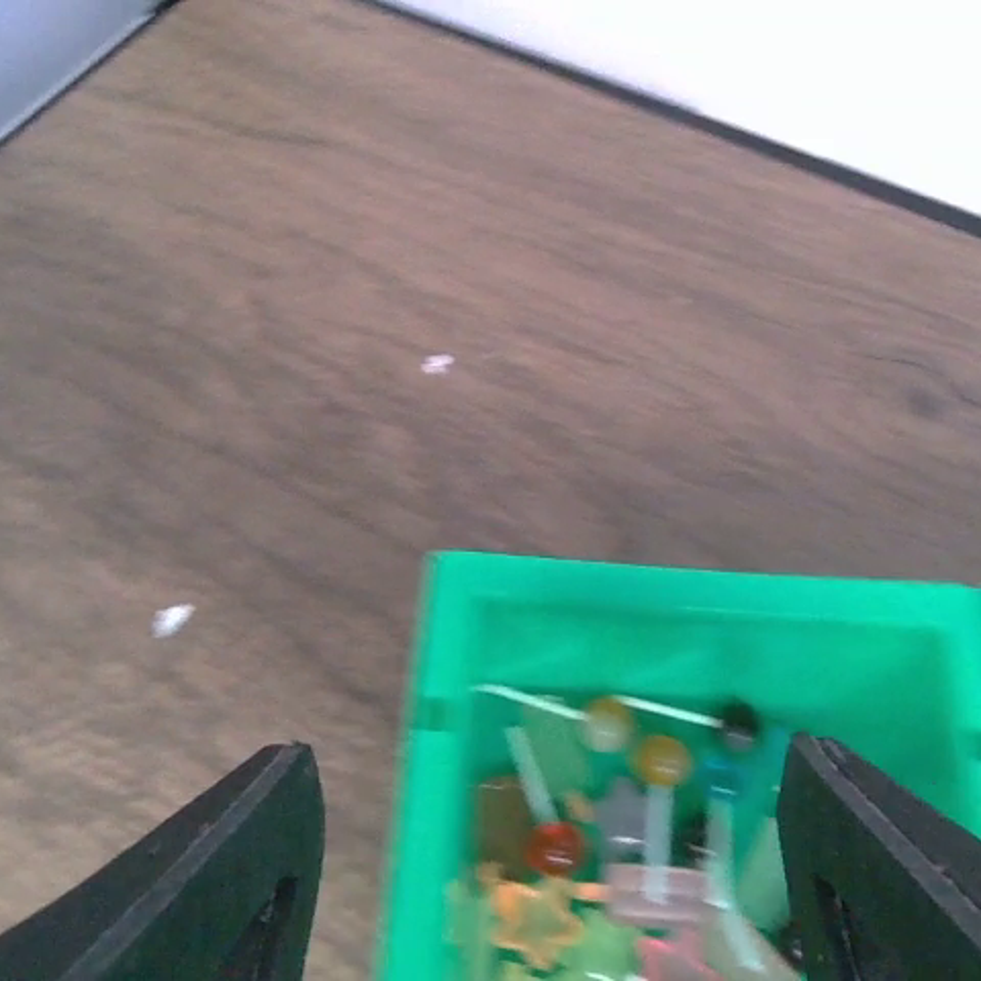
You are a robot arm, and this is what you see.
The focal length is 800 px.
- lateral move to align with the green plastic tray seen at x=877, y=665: right: 3.1 inches
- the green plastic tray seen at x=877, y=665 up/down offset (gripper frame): down: 1.8 inches
